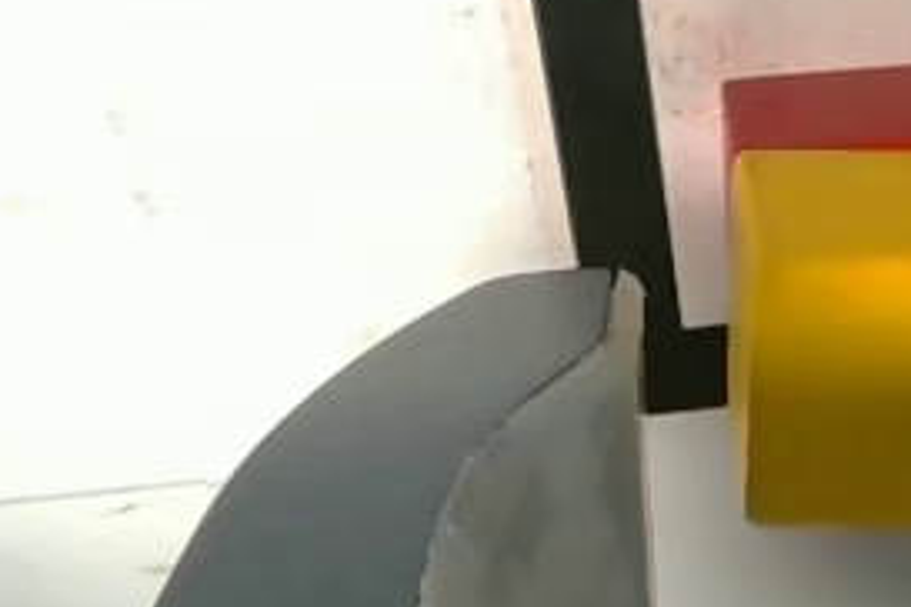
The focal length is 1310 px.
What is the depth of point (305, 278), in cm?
24.8
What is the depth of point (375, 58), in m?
0.23
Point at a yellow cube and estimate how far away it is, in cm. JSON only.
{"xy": [905, 285], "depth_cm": 16.0}
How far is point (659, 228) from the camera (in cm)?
24.2
